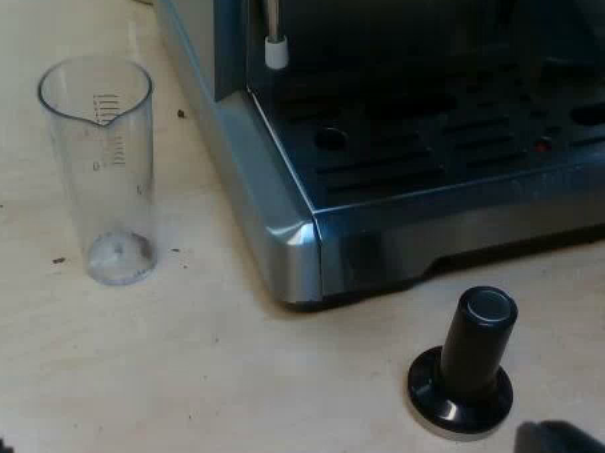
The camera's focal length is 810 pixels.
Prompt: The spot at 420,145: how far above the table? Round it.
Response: Its height is 5 cm.

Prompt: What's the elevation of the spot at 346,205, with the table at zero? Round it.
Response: Its height is 5 cm.

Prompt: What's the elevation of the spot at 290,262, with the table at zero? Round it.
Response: It's 4 cm up.

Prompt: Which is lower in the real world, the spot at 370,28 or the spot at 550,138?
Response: The spot at 550,138 is lower.

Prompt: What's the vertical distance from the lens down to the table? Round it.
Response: It's 33 cm up.

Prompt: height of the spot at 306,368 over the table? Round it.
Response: It's 0 cm up.

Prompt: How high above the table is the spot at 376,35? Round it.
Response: Its height is 8 cm.

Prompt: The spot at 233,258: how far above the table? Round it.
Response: It's 0 cm up.

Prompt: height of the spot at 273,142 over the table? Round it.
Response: It's 5 cm up.

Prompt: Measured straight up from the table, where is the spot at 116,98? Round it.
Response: Its height is 10 cm.

